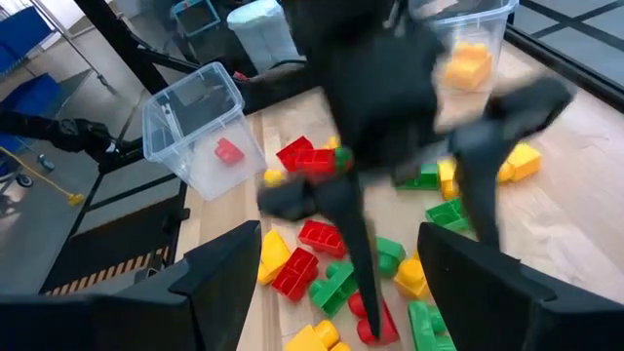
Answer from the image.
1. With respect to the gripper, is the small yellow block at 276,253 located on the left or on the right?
Left
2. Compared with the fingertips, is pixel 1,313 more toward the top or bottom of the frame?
Bottom
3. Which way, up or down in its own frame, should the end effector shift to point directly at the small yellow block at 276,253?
Down
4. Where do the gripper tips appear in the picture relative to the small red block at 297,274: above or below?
Above
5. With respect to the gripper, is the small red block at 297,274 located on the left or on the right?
Left
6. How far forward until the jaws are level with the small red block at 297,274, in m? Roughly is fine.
Around 0.24 m
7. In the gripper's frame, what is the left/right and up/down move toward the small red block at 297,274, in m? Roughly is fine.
Left 0.03 m / down 0.20 m
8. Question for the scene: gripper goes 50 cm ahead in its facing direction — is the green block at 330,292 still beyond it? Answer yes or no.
No
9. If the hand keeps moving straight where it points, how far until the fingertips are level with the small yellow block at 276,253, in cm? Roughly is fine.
Around 28 cm
